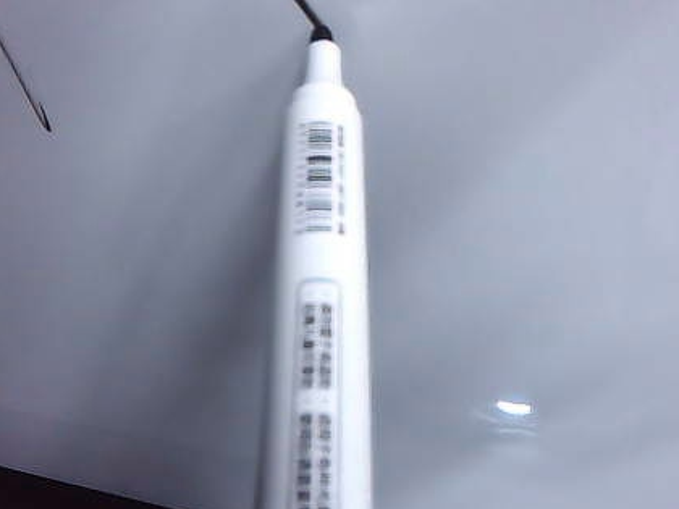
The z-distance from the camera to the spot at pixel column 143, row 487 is 370 mm.
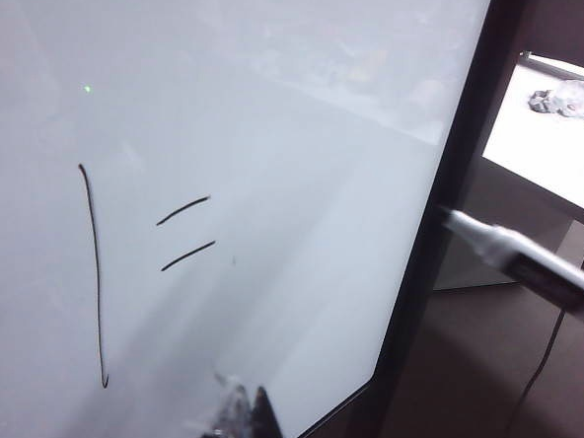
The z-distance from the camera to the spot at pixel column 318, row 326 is 364 mm.
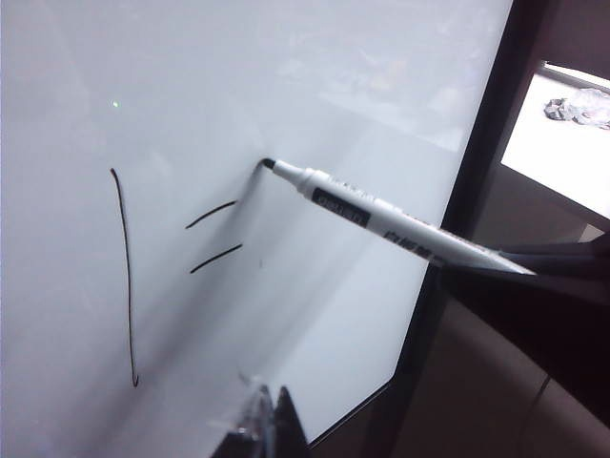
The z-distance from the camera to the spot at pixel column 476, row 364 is 1382 mm.
